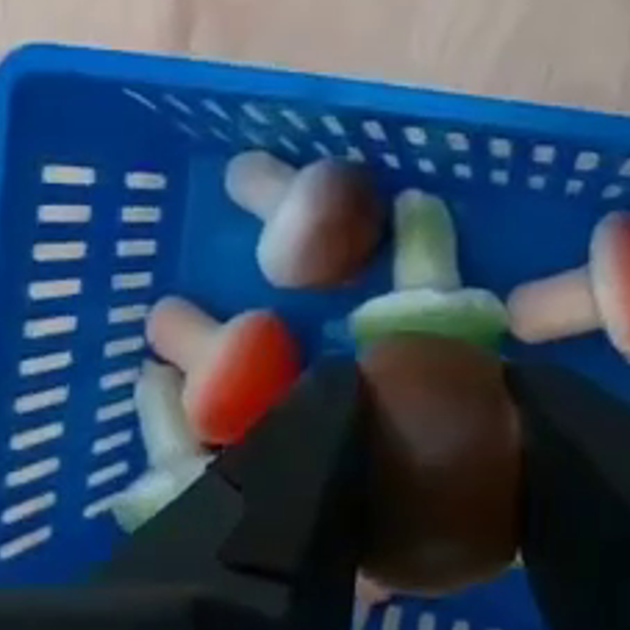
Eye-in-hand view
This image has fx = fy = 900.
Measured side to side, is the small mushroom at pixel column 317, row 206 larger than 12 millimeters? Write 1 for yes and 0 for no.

1

